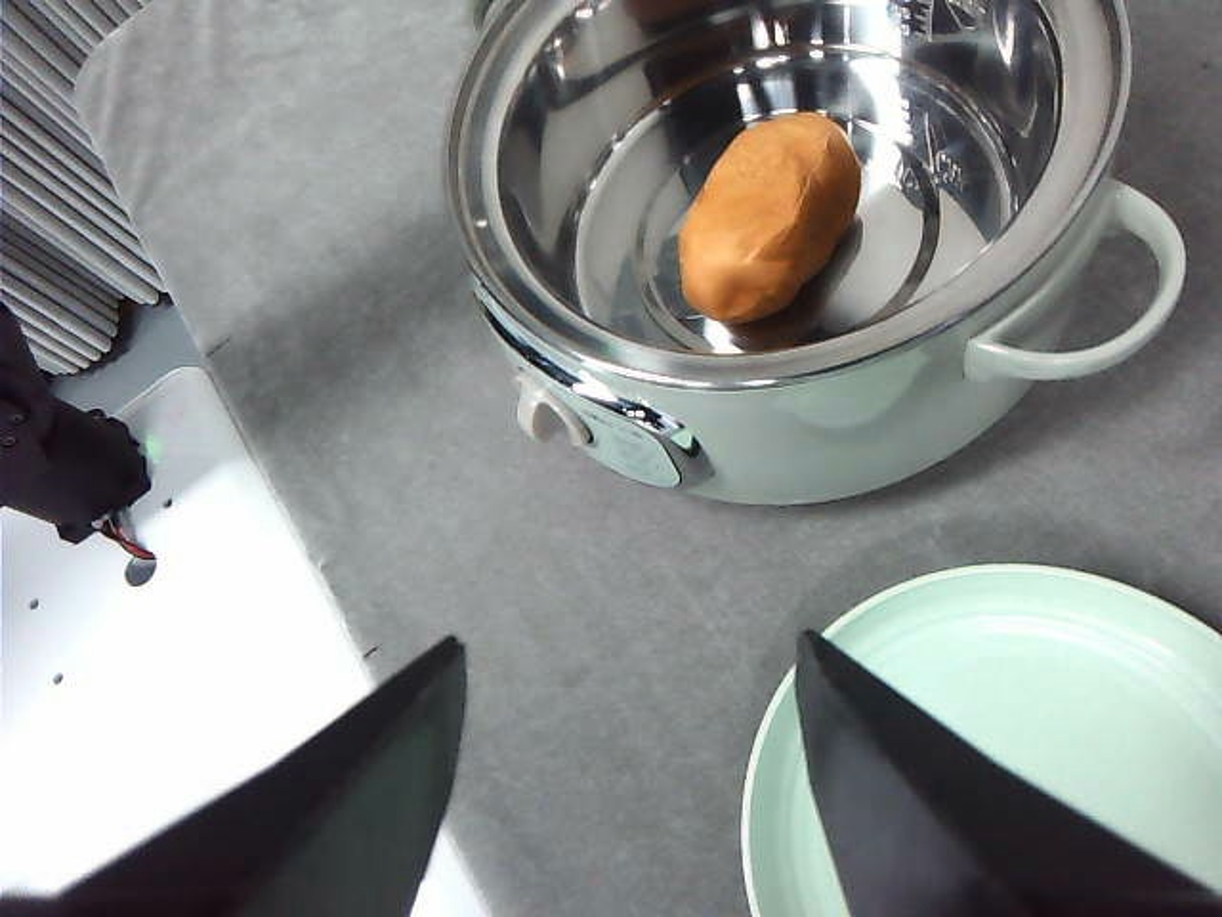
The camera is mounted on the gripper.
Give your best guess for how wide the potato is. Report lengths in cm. 6.0
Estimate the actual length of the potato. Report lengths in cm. 9.0
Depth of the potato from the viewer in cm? 32.6
